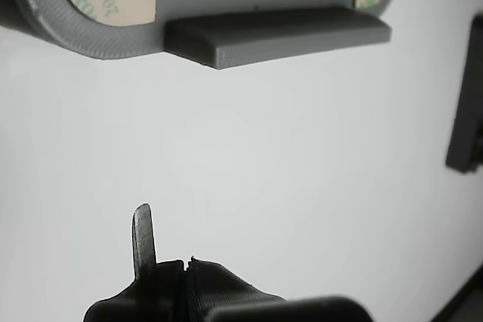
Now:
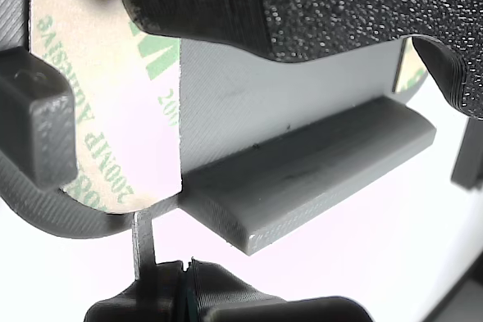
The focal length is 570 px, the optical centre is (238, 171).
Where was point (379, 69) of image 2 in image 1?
out of view
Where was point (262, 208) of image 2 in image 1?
[229, 36]
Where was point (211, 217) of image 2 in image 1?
[187, 45]
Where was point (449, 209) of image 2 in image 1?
[446, 201]
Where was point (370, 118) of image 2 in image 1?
[329, 14]
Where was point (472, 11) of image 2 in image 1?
out of view
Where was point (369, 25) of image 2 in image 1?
out of view
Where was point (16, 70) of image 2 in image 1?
out of view
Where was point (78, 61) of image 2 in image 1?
out of view
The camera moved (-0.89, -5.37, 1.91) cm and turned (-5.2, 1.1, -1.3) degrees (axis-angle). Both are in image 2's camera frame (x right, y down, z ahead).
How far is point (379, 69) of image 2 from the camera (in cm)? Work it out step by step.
Same point in image 1: out of view, so can't triangulate
Estimated depth ≈ 16.5 cm
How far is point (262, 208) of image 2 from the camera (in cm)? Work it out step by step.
Same point in image 1: (229, 36)
Lens distortion: small
Corrected for the turn = (229, 36) rotated by (5.2, -1.1, 1.3) degrees = (221, -20)
Disparity in y = -20 − 208 = -228 px
Pixels from centre = -20 − 171 = -191 px
Depth = (focal length × move down − pixels from centre × move ahead) / disparity = (570 × (-5.37) − (-191) × 1.91) / (-228) = (-3060.9 − (-364.81)) / (-228) = -2696.09 / (-228) = 11.8 cm
